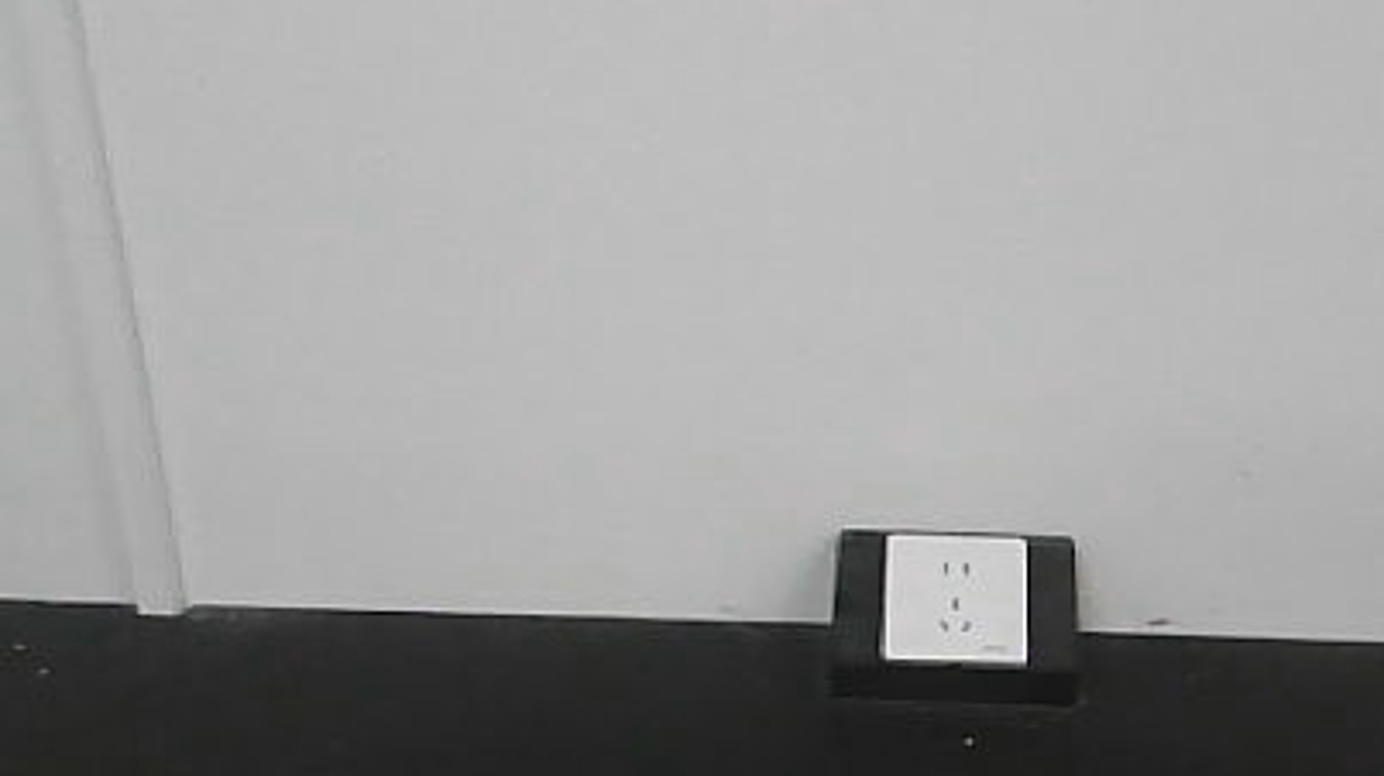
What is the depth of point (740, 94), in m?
0.947
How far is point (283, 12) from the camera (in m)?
0.946
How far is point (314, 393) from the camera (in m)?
1.035
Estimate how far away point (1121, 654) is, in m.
1.058
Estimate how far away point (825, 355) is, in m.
1.010
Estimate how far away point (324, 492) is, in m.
1.063
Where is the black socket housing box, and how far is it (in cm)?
(922, 619), 99.8 cm
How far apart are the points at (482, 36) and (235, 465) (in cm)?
31.8
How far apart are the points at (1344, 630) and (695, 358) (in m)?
0.438
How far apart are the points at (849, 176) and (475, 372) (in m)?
0.256
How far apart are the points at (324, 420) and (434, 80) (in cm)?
22.6
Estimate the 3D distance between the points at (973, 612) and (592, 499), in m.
0.250
